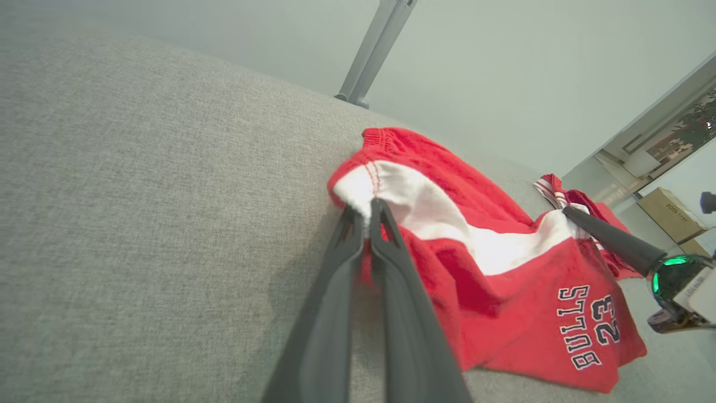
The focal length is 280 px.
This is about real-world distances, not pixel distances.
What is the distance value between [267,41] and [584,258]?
0.58 m

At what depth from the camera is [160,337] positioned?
0.328 feet

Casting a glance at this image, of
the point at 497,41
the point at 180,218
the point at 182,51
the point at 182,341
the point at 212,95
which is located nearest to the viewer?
the point at 182,341

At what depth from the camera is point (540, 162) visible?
1.00 meters

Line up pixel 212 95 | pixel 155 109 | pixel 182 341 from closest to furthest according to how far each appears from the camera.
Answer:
pixel 182 341 < pixel 155 109 < pixel 212 95

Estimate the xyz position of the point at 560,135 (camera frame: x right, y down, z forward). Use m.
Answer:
(0.696, -0.202, 0.918)

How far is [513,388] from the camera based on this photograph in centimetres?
16.3

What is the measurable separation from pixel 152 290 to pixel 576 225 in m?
0.31

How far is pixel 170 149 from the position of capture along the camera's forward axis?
0.513 feet

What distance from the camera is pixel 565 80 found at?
751 mm

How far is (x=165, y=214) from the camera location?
0.429 ft

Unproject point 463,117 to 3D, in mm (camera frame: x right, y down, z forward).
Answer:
(302, -218, 777)

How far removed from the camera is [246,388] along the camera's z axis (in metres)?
0.10

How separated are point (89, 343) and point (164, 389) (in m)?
0.03

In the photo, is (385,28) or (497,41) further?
(497,41)

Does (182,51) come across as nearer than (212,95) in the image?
No

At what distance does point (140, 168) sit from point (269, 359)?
117mm

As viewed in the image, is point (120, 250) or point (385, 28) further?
point (385, 28)

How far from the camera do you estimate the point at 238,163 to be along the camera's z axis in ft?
0.57

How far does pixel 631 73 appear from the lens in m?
0.77

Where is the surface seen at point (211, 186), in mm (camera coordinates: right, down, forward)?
(-82, -4, 153)

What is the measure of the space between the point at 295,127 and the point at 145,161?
0.11m

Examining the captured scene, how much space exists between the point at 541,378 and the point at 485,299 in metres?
0.08
